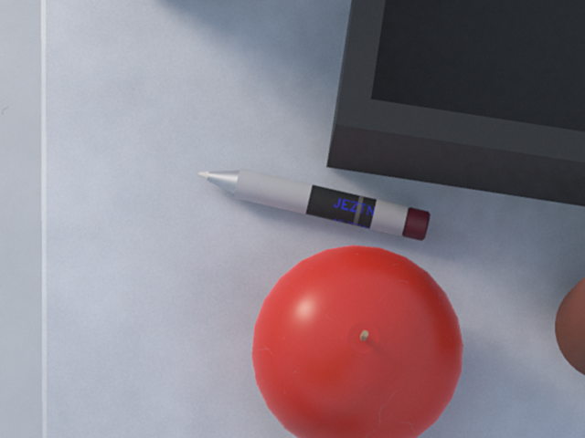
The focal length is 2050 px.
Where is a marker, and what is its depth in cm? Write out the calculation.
Position in the image: (322, 202)
Opposite edges: (198, 173), (427, 226)
Size in pixels = sqrt((427 - 198)^2 + (226 - 173)^2) = 235 px
Actual size ≈ 9.6 cm
Distance = focal length * actual size / size in pixels = 2050 * 9.6 / 235 = 83.7 cm
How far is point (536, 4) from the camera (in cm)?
86.3
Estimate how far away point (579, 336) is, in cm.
79.3
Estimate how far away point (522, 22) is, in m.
0.861
